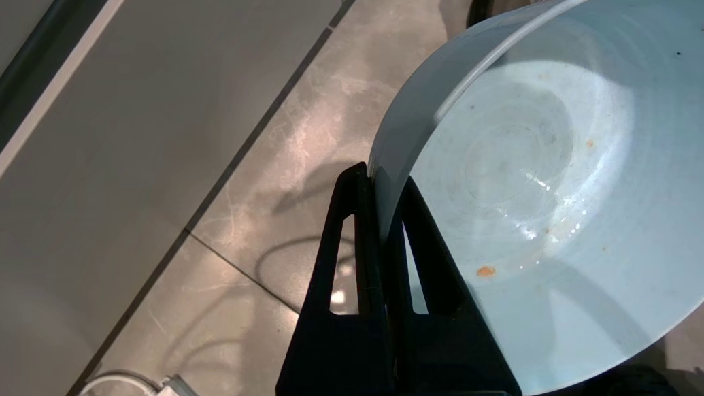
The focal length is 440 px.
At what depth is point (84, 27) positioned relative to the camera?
215 mm

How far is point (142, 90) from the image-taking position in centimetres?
28.1

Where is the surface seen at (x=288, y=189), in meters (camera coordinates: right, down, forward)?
(-0.091, -0.012, 0.624)

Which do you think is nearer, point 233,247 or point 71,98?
point 71,98

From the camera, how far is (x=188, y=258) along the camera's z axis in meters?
0.62

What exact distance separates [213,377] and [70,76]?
0.51 m

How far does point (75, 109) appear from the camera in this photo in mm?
238

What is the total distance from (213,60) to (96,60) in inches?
4.67

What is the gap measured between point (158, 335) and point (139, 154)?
385mm

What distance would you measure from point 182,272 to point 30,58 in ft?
1.52

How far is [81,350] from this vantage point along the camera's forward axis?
481mm

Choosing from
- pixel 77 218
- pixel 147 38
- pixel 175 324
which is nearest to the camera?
pixel 147 38

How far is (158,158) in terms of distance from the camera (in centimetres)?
36.1

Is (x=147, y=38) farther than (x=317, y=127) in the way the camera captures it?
No

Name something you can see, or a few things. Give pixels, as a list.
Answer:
- dish (553, 175)

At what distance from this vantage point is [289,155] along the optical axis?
625mm

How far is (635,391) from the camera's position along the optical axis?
534 millimetres

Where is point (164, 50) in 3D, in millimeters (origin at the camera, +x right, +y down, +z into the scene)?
(-119, -93, 274)
